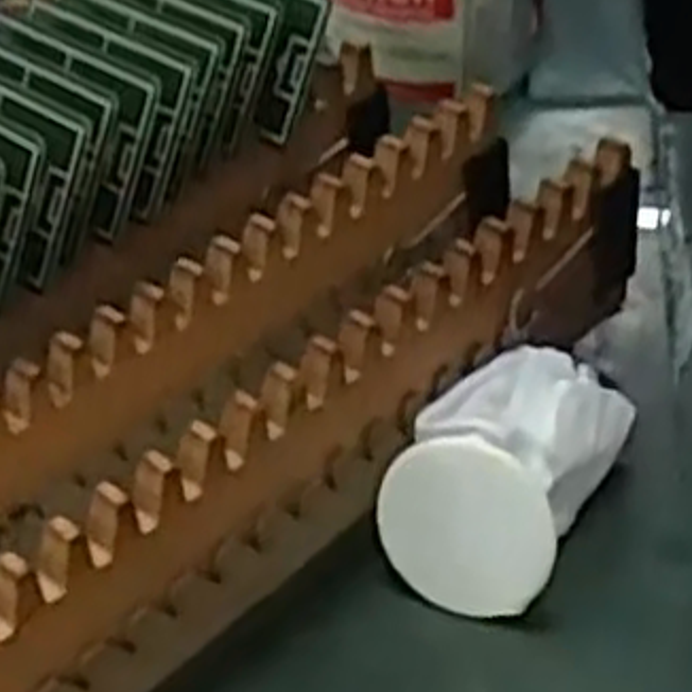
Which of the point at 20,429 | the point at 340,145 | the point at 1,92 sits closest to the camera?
the point at 20,429

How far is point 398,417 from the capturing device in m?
0.414

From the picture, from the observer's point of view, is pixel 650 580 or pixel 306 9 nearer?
pixel 650 580

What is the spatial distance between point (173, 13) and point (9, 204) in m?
0.096

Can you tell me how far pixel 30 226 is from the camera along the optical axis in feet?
1.399

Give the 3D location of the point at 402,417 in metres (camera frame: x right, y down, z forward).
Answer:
(0.016, 0.020, 0.415)

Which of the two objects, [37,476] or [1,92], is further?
[1,92]

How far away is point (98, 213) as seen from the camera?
0.444 metres

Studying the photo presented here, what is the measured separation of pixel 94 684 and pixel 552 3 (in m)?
0.495

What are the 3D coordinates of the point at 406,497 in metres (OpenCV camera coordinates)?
(0.017, 0.042, 0.408)

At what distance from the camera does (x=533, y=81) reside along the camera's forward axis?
678 mm

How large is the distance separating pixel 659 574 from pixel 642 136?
8.97 inches

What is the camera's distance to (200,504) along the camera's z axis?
1.210 ft

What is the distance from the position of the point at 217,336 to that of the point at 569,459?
10.8 centimetres

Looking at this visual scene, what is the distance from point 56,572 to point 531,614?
0.136 m

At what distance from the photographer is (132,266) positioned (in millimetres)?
459

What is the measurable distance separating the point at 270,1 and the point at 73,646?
22.2 cm

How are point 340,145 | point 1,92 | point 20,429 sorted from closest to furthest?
point 20,429, point 1,92, point 340,145

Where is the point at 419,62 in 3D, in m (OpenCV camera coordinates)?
(0.032, -0.125, 0.645)

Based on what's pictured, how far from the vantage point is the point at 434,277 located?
404 mm

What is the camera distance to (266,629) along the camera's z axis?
410mm

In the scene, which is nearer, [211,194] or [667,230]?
[211,194]

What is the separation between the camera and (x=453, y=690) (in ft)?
1.286
